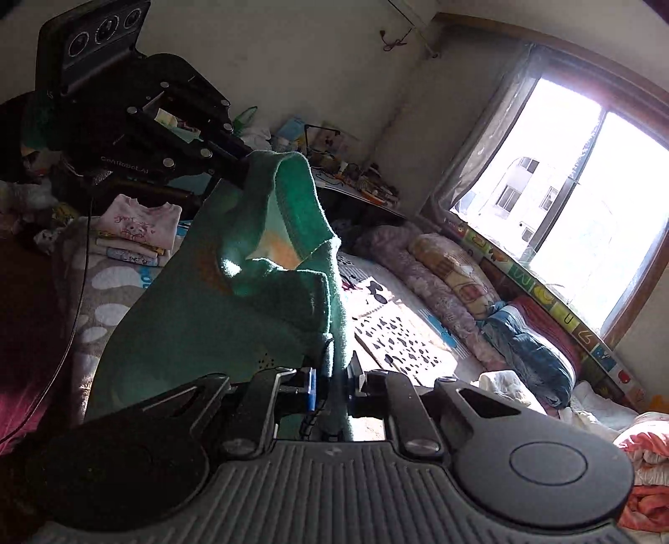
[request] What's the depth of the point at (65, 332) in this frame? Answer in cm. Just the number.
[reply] 41.9
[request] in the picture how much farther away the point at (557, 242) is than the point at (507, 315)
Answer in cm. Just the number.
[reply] 20.3
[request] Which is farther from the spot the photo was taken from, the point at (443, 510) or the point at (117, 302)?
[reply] point at (117, 302)
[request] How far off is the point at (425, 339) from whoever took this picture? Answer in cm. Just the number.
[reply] 113.4
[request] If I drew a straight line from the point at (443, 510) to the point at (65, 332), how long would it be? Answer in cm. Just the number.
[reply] 64.0
